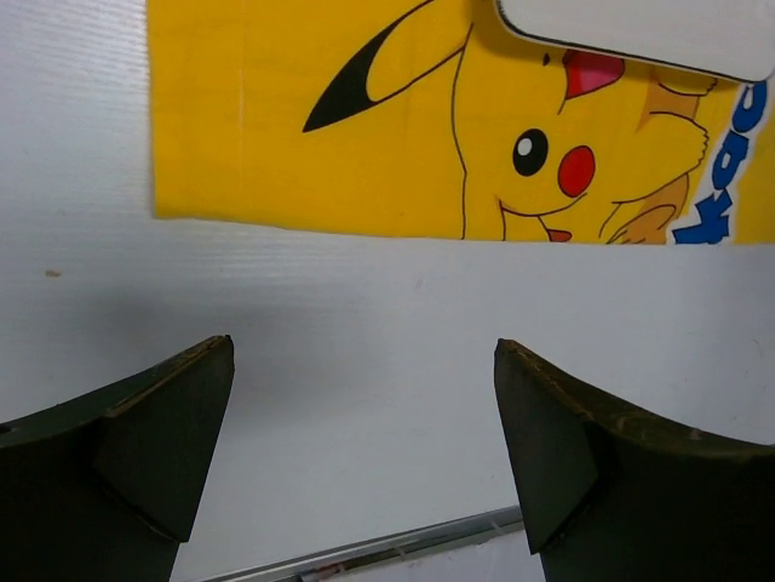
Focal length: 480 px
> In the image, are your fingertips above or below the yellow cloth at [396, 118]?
Below.
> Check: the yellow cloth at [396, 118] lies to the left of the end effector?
Nope.
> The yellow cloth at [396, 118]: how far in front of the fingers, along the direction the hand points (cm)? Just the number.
16.3
